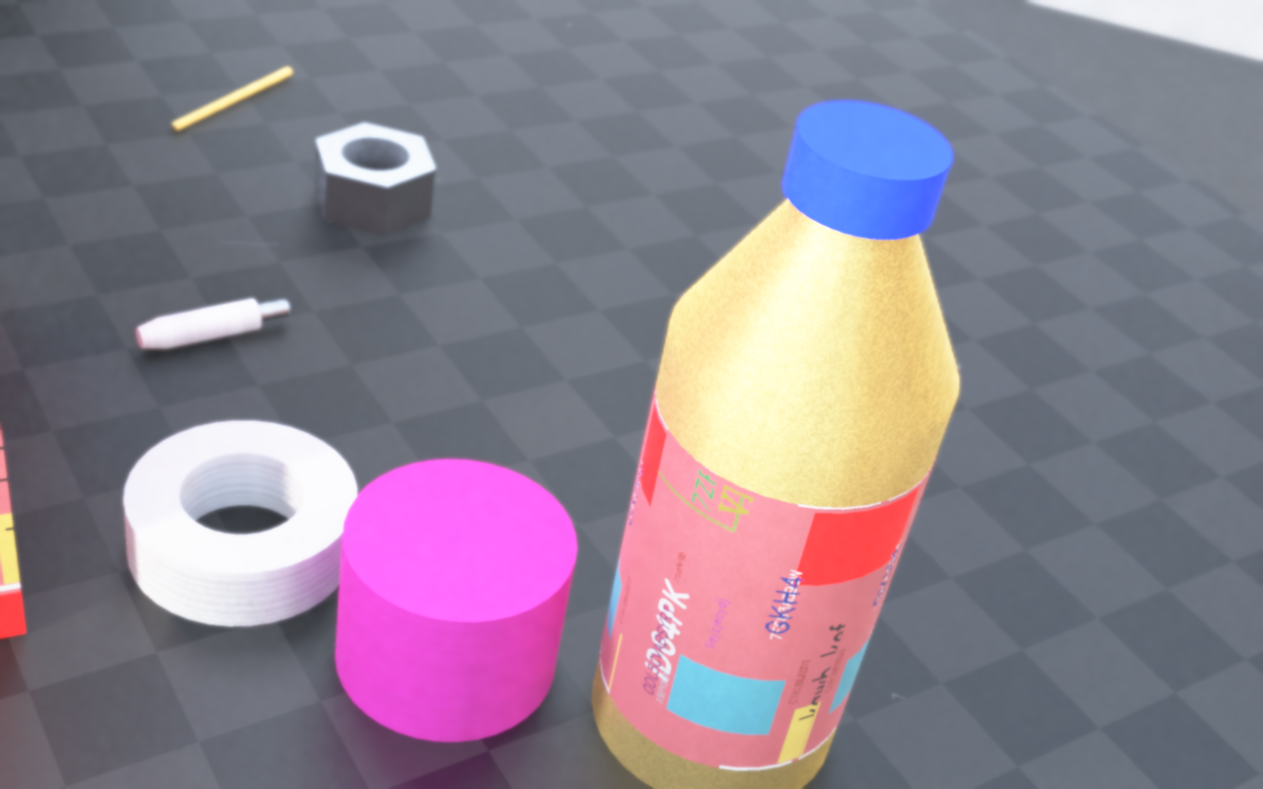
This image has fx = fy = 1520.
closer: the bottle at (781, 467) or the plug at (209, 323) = bottle
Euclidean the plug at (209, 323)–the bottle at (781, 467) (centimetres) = 23.6
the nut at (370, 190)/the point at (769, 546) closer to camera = point at (769, 546)
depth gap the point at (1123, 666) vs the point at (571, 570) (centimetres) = 6.4
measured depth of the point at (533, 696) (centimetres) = 37.6
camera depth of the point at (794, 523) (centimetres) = 30.9
